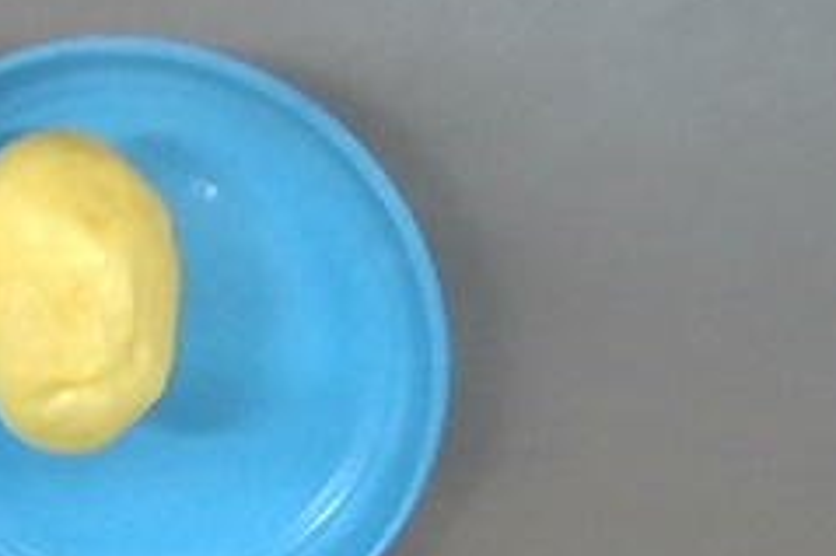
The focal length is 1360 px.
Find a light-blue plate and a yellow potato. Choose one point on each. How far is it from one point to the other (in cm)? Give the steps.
Light-blue plate: pixel (169, 550), depth ≈ 44.3 cm
Yellow potato: pixel (68, 236), depth ≈ 37.7 cm
Offset across the image ≈ 10.0 cm
Depth offset = 44.3 - 37.7 = 6.6 cm
Total distance = √(offset across the image² + depth offset²) = √(10.0² + 6.6²) = 12.0 cm
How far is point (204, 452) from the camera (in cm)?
43.7
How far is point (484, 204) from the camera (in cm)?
42.3
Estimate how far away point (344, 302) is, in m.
0.42
